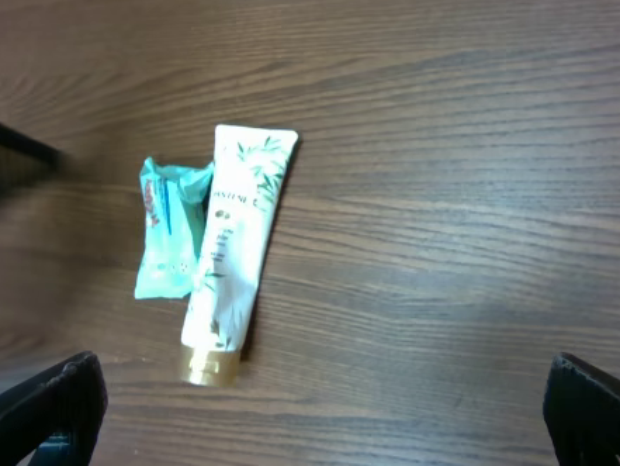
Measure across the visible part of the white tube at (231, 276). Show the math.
True size ≈ 20.8 cm
Opposite edges: (214, 384), (257, 128)
Size in the image = √((257 − 214)² + (384 − 128)²) = 260 px
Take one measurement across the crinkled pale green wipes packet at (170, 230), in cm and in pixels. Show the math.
True size ≈ 11.4 cm
Opposite edges: (165, 296), (176, 167)
Size in the image = √((176 − 165)² + (296 − 167)²) = 129 px
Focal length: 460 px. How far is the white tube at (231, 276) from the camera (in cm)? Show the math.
Distance = focal length × true size ÷ size in the image = 460 × 20.8 ÷ 260 = 36.8 cm
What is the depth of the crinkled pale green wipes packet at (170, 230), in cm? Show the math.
Distance = focal length × true size ÷ size in the image = 460 × 11.4 ÷ 129 = 40.7 cm
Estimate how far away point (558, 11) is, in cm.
33.8
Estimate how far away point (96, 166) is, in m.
0.473
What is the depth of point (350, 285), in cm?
36.7
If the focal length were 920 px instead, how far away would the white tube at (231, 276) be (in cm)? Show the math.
Distance = focal length × true size ÷ size in the image = 920 × 20.8 ÷ 260 = 73.6 cm
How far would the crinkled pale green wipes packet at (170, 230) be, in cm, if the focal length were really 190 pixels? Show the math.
Distance = focal length × true size ÷ size in the image = 190 × 11.4 ÷ 129 = 16.8 cm
